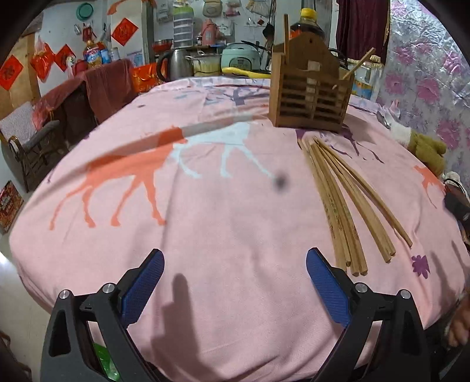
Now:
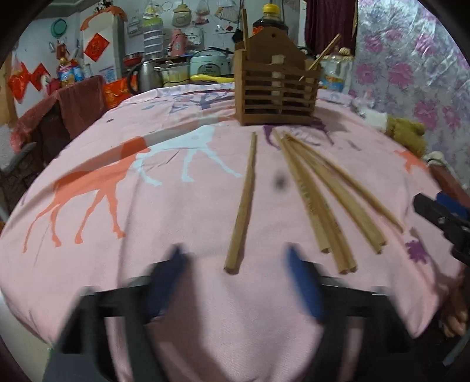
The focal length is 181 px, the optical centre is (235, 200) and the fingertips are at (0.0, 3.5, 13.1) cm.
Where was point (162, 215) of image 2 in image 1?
[202, 206]
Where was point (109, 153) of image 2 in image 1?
[145, 140]
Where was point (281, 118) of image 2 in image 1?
[313, 123]
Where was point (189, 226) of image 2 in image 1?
[227, 220]
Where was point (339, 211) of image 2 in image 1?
[358, 220]
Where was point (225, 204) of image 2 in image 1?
[259, 202]
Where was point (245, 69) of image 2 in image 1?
[283, 73]
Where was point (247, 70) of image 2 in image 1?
[284, 74]
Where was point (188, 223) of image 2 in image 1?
[226, 217]
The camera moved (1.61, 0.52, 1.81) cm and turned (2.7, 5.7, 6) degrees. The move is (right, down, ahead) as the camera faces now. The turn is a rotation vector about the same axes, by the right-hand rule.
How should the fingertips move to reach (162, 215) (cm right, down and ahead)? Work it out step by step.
Match in image 1: (202, 206)
Lens distortion: too large to triangulate
Depth by eye ≈ 14.7 cm
Right of the camera ≈ -6.4 cm
Down from the camera ≈ 1.3 cm
From the fingertips = (right, down, depth) - fingertips = (-6.4, 1.3, 14.7) - (0.0, 3.5, 13.1) = (-6.4, -2.2, 1.6) cm
Would closing now pinch that exact spot? no
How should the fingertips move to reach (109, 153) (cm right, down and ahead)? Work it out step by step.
Match in image 1: (145, 140)
Lens distortion: too large to triangulate
Depth by eye ≈ 20.7 cm
Right of the camera ≈ -18.2 cm
Down from the camera ≈ -6.7 cm
From the fingertips = (right, down, depth) - fingertips = (-18.2, -6.7, 20.7) - (0.0, 3.5, 13.1) = (-18.2, -10.2, 7.6) cm
Would closing now pinch that exact spot? no
